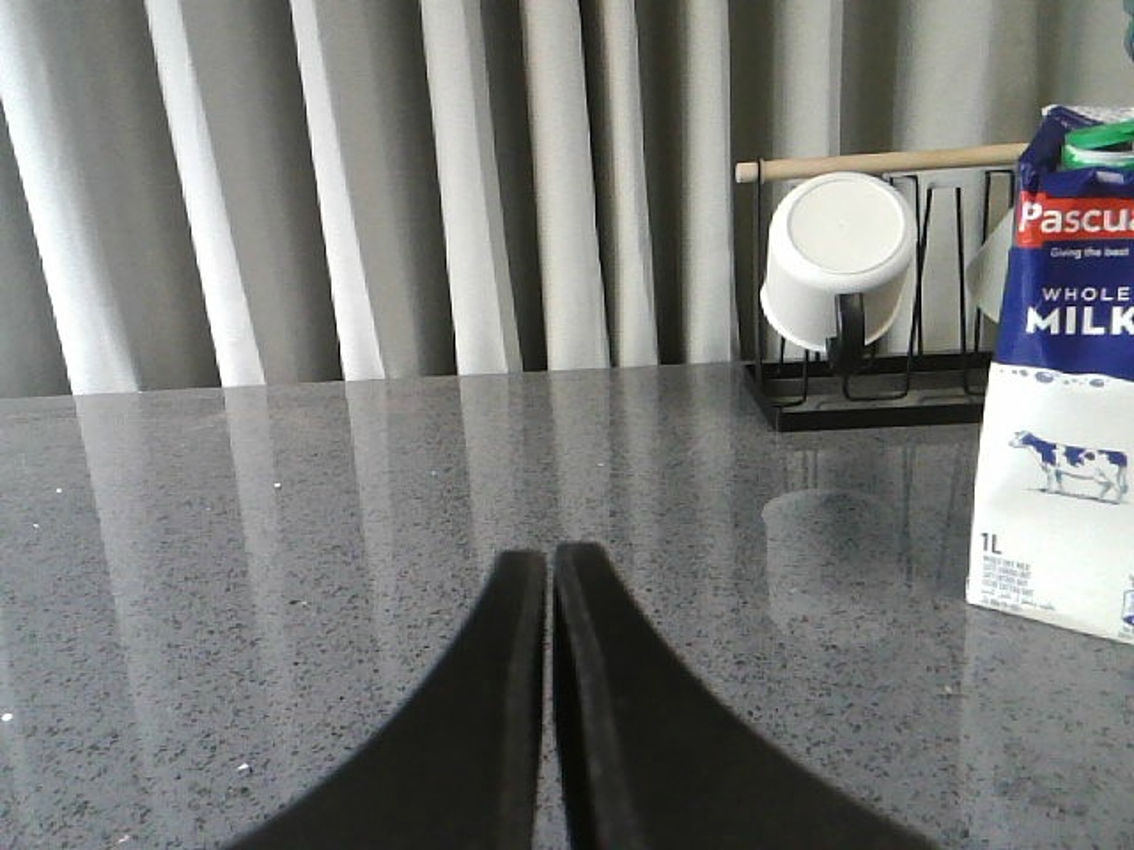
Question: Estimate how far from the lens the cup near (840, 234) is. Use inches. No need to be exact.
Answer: Roughly 21 in.

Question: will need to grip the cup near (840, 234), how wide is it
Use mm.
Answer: Roughly 85 mm.

